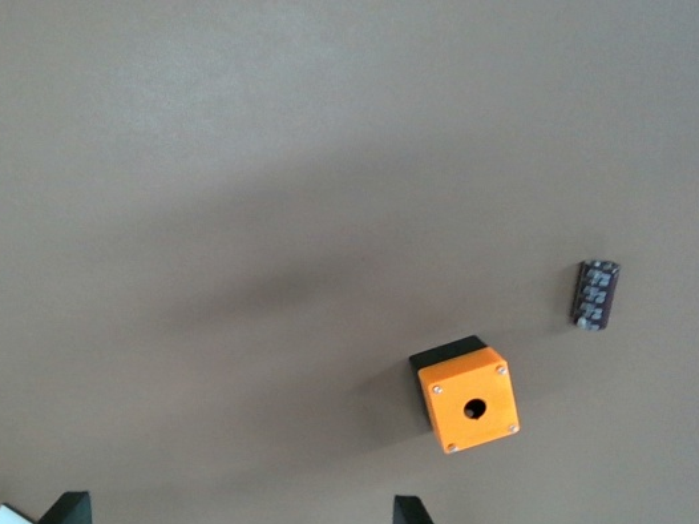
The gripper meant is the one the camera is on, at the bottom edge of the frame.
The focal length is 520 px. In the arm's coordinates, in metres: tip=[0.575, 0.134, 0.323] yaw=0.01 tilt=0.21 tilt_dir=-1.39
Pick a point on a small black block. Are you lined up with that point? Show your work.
Small black block: at (594, 294)
Where the gripper would land: (253, 273)
Error right in the picture ≈ 0.318 m
Error up in the picture ≈ -0.019 m
Picture right, in the arm's axes = (cos(yaw), sin(yaw)) = (cos(0.01), sin(0.01)) = (1.000, 0.010)
Picture up, in the arm's axes = (-sin(yaw), cos(yaw)) = (-0.010, 1.000)
Move = error right × picture right + error up × picture up = 0.318 × (1.000, 0.010) + (-0.019) × (-0.010, 1.000) = (0.318, -0.016) m
New position = tip + move = (0.575, 0.134) + (0.318, -0.016) = (0.893, 0.118) m
Length of the move = √(0.318² + (-0.016)²) = 0.318 m
Lined up (within 0.02 m)? 0.318 ≥ 0.02, so no
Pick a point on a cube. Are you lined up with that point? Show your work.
Cube: at (467, 398)
Where the gripper would land: (253, 273)
Error right in the picture ≈ 0.191 m
Error up in the picture ≈ -0.104 m
Picture right, in the arm's axes = (cos(yaw), sin(yaw)) = (cos(0.01), sin(0.01)) = (1.000, 0.010)
Picture up, in the arm's axes = (-sin(yaw), cos(yaw)) = (-0.010, 1.000)
Move = error right × picture right + error up × picture up = 0.191 × (1.000, 0.010) + (-0.104) × (-0.010, 1.000) = (0.192, -0.102) m
New position = tip + move = (0.575, 0.134) + (0.192, -0.102) = (0.767, 0.032) m
Length of the move = √(0.192² + (-0.102)²) = 0.217 m
Lined up (within 0.02 m)? 0.217 ≥ 0.02, so no
